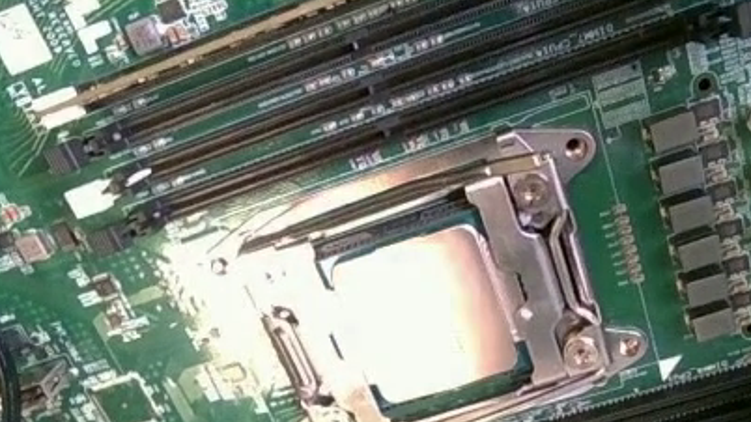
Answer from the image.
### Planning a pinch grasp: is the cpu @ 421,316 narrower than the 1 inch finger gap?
No

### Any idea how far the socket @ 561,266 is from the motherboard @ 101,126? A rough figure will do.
Just about 5 inches.

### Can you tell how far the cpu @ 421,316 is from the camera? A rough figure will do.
It's 7 inches away.

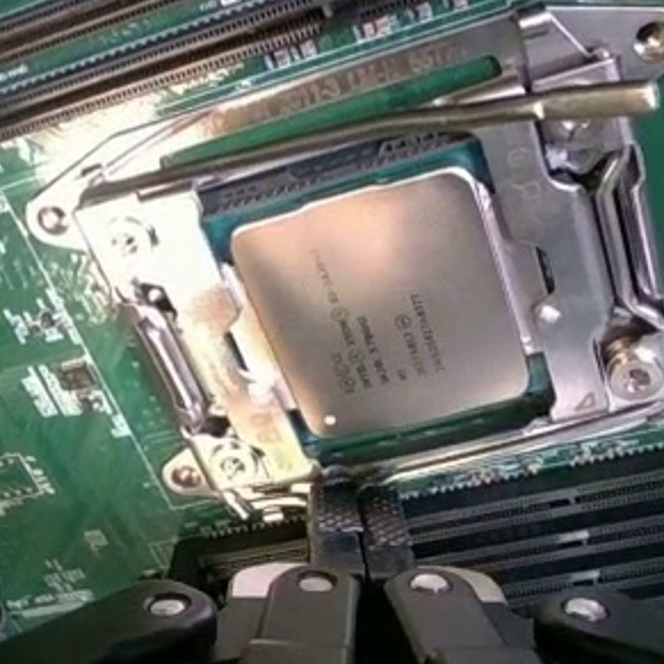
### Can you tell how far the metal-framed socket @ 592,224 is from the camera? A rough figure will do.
It's 5 inches away.

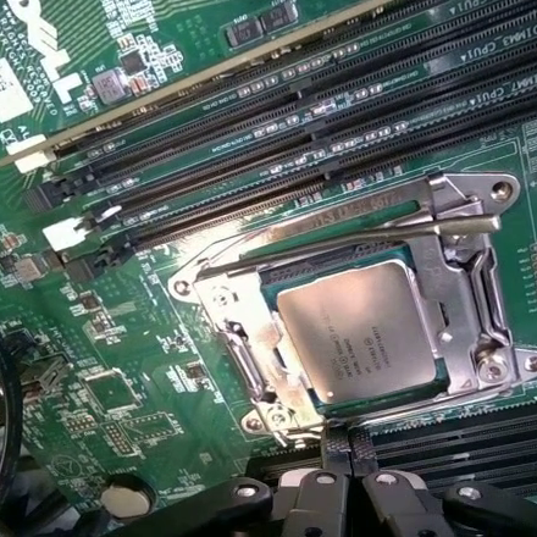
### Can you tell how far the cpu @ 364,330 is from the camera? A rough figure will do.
It's 5 inches away.

